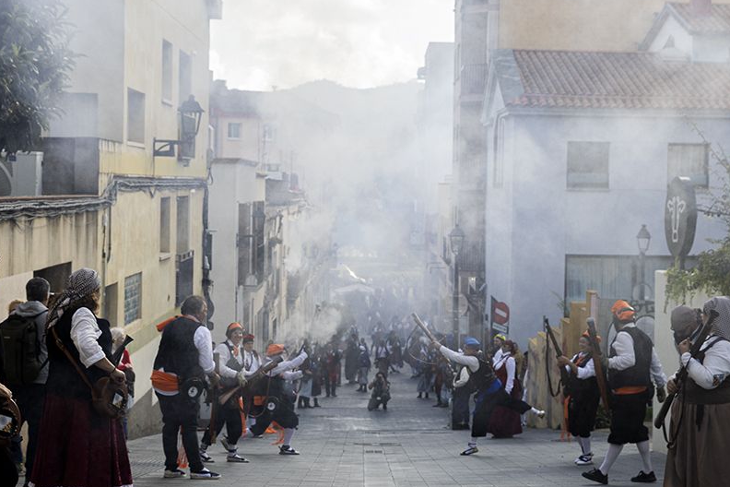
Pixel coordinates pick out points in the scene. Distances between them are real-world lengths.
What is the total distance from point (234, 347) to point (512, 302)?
1748cm

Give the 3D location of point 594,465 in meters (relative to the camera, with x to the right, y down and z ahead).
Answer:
(2.34, 2.26, 12.12)

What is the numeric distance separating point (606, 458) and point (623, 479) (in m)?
0.80

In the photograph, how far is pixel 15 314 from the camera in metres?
9.14

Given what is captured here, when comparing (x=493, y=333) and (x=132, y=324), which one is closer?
(x=132, y=324)

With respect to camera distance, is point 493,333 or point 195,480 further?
point 493,333

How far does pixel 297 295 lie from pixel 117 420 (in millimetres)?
48260

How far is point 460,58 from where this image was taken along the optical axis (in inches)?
1836

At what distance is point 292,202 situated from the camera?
49.3 metres

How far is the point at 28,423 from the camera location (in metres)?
9.97

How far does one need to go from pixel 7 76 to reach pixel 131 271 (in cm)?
626

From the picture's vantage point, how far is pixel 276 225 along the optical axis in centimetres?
4370

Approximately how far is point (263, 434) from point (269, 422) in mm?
2691

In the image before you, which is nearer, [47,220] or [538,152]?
[47,220]

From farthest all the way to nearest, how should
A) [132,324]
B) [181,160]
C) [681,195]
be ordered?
[181,160] > [132,324] > [681,195]

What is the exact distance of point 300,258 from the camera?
57.6 meters

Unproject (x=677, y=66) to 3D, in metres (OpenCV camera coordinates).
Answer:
(8.30, -4.70, 31.77)

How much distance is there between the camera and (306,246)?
62.3 meters

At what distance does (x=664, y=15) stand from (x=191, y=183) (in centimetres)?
1609

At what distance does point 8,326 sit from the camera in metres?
9.07

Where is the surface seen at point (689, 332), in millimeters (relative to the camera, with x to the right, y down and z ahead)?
(2068, 566, 7569)

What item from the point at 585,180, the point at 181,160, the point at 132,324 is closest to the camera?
the point at 132,324

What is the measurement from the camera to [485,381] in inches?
585
